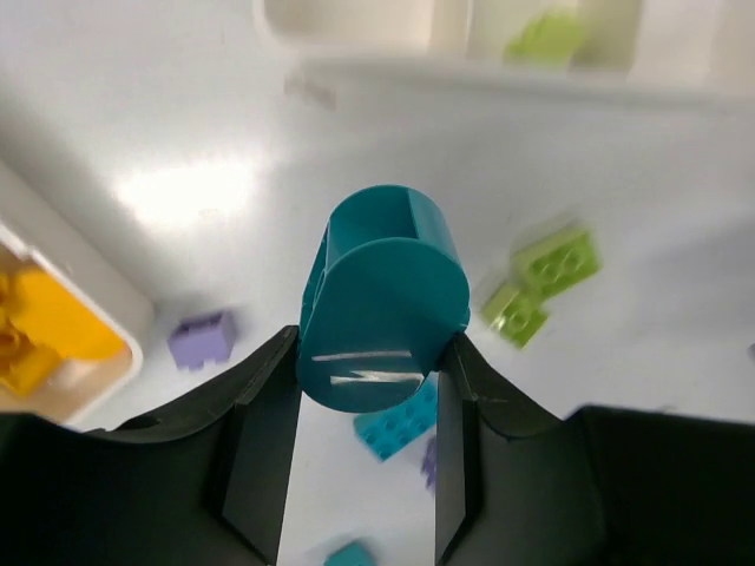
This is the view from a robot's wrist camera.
Input: which is closer to the gripper fingertips, the narrow white tray at column 96, row 294 or the wider white plastic tray at column 355, row 53?
Output: the narrow white tray
Input: Which is closer to the gripper's fingertips, the teal-blue rounded plastic brick at column 380, row 296 or the lime green brick at column 549, row 33?
Output: the teal-blue rounded plastic brick
